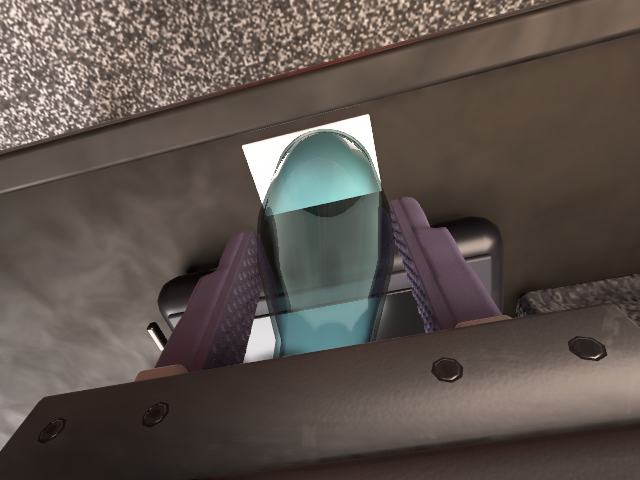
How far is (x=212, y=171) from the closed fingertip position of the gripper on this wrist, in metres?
0.131

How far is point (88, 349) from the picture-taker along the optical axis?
1.102 ft

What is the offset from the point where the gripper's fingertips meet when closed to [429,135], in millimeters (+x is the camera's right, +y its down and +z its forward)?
(70, -67, 82)

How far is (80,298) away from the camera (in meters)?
0.306

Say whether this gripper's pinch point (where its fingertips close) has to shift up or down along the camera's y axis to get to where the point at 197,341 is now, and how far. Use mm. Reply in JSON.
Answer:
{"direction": "down", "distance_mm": 29}

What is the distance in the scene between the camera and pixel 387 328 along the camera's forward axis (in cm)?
25.7

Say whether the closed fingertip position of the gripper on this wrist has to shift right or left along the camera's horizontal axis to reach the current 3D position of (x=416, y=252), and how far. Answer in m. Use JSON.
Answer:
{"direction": "right", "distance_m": 0.027}

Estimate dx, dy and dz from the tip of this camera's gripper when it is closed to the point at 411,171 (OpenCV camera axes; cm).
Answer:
(6.1, -4.6, 9.4)

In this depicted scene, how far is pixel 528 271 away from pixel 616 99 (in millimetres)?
131

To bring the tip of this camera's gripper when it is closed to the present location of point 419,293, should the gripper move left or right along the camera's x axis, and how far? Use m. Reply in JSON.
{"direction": "right", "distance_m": 0.026}

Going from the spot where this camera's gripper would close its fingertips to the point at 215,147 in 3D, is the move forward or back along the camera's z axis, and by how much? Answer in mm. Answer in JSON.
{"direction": "forward", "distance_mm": 87}

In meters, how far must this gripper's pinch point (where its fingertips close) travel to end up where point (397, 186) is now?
0.118

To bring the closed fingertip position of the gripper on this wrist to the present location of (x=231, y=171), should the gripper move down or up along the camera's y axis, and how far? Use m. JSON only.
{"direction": "up", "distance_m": 0.046}

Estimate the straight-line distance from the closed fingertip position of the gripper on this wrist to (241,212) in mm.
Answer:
128

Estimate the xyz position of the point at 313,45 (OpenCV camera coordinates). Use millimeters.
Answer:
(-16, -478, 877)

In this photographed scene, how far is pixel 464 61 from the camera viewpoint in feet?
0.652

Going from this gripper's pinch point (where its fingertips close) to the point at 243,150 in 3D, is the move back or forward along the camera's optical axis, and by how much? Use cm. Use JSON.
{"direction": "forward", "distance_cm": 8.6}

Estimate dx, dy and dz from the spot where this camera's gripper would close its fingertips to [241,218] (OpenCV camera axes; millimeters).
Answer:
(-61, -14, 113)

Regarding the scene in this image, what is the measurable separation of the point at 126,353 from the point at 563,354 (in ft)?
1.216

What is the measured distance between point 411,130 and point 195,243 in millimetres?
179
